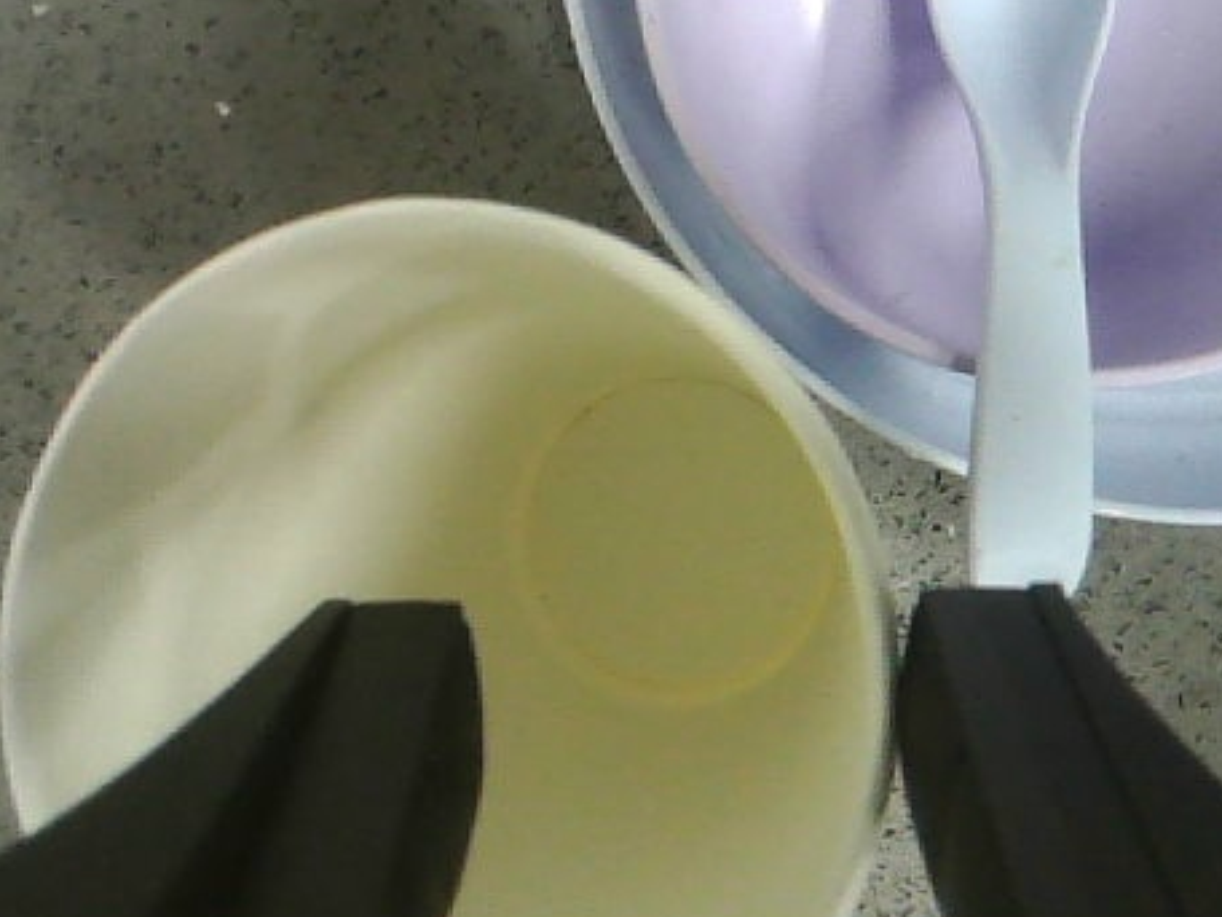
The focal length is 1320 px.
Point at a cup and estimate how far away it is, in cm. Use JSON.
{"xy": [483, 406], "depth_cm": 17.8}
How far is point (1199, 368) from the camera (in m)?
0.19
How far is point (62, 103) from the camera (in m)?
0.27
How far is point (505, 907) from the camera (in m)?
0.14
